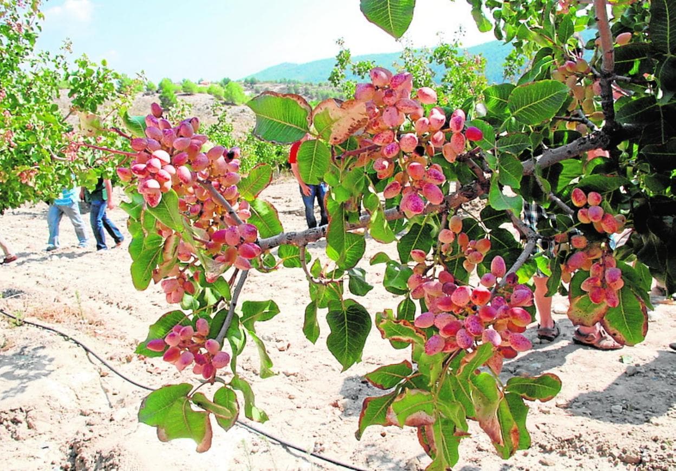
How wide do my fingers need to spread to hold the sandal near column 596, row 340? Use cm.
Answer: Somewhere near 8.6 cm.
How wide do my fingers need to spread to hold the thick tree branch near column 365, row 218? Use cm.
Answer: Close to 2.3 cm.
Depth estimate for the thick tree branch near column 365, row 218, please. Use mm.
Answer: It's about 1864 mm away.
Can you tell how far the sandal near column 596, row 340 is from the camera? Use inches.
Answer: It's 166.8 in away.
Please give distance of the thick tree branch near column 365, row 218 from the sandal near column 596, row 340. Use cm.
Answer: I get 276.0 cm.
